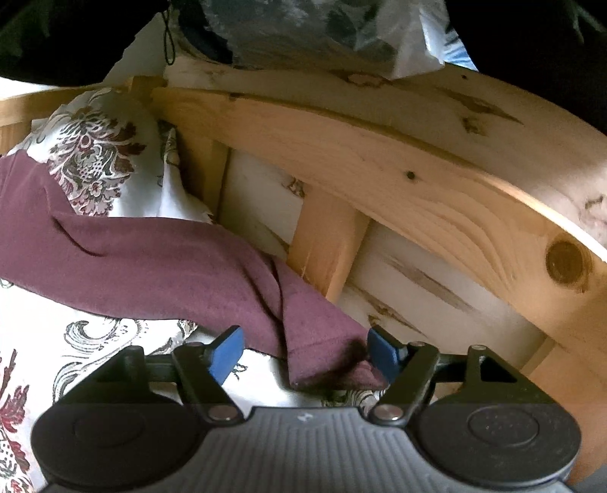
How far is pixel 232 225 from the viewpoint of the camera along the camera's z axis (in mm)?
305

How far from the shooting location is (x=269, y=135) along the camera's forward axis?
0.215 m

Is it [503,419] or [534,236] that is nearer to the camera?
[503,419]

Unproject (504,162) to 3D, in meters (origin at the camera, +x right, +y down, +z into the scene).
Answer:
(0.119, -0.061, 0.130)

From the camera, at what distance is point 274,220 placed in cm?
26.0

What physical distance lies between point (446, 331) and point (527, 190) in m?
0.107

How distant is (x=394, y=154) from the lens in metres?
0.146

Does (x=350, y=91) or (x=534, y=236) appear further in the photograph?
(x=350, y=91)

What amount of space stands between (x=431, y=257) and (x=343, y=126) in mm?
102

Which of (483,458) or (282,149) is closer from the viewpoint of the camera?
(483,458)

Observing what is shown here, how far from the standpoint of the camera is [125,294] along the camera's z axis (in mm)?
171

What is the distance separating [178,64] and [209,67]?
14.0 cm

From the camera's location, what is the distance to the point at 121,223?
0.670ft

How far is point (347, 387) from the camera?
0.496ft

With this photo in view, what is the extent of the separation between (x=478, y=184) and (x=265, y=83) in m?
0.220

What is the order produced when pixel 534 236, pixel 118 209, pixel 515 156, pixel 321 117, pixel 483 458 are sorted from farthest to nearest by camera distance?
pixel 118 209 → pixel 321 117 → pixel 515 156 → pixel 534 236 → pixel 483 458

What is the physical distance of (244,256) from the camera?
0.212 m

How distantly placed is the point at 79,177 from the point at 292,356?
0.293 m

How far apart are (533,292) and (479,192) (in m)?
0.058

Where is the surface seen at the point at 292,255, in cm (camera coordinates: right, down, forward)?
(-1.1, -0.7, 22.7)

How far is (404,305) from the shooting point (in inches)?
7.48

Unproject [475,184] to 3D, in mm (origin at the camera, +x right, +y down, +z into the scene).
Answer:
(85, -40, 119)

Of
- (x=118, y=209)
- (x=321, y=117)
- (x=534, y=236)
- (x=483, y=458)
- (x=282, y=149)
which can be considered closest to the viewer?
(x=483, y=458)
